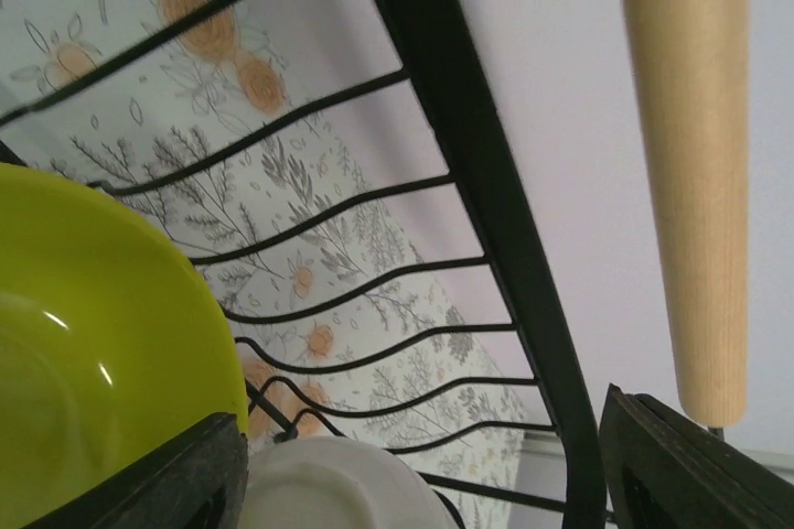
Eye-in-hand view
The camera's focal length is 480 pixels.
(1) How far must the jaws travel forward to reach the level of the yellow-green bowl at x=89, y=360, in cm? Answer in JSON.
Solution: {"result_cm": 5.8}
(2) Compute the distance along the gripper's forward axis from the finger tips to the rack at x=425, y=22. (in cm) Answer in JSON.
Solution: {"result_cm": 2.7}
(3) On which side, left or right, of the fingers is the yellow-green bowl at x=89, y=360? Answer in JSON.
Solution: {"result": "left"}
